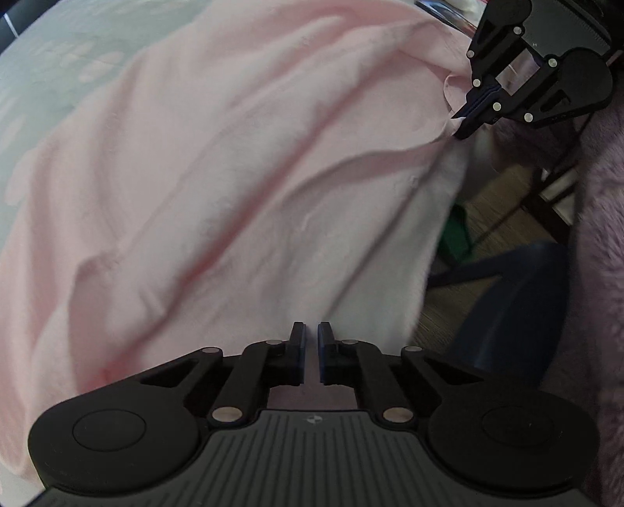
Give a pixel on the wooden floor, and its distance along the optical axis in millimetres. If something is missing from the image, reply absent.
Answer:
488,217, 749 millimetres
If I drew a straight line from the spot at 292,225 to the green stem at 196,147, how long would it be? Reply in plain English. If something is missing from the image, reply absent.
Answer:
absent
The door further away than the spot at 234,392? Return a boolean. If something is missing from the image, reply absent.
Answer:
absent
